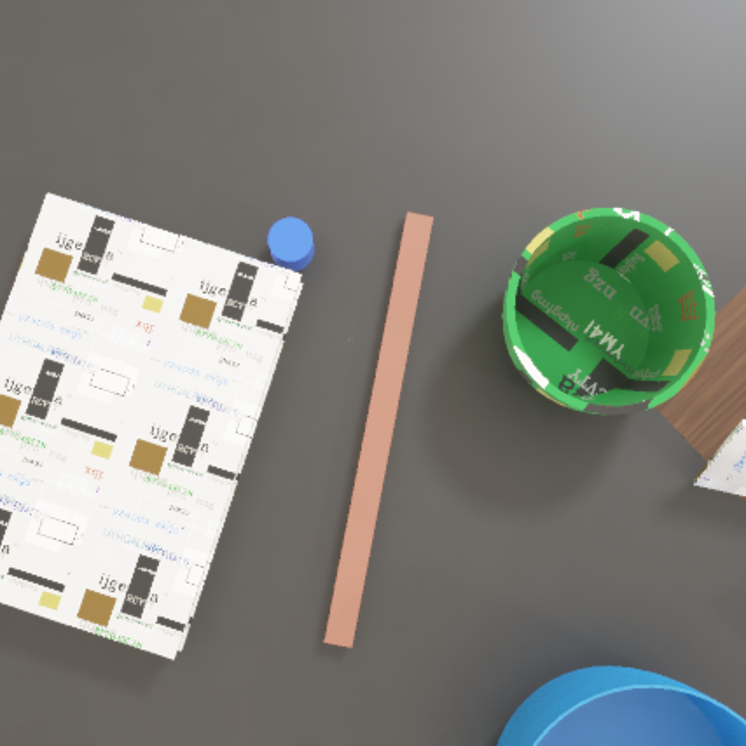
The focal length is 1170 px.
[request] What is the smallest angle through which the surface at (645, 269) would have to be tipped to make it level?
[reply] About 80°.
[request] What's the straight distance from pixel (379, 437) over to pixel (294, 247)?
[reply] About 12.2 centimetres.
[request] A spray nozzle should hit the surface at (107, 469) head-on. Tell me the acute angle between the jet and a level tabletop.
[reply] About 90°.
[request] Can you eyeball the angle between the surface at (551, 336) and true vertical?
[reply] About 90°.
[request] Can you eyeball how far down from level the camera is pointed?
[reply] About 85°.
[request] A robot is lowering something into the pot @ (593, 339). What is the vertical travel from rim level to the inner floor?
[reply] About 7.6 centimetres.
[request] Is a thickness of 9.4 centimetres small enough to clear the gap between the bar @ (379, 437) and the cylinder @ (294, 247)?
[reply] No.
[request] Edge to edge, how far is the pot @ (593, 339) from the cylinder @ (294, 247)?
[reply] About 11.4 centimetres.
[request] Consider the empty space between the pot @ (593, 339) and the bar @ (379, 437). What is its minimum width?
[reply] About 5.2 centimetres.
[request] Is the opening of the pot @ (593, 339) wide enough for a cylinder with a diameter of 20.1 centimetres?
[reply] No.
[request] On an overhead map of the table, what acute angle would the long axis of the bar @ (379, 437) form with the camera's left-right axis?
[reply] About 79°.
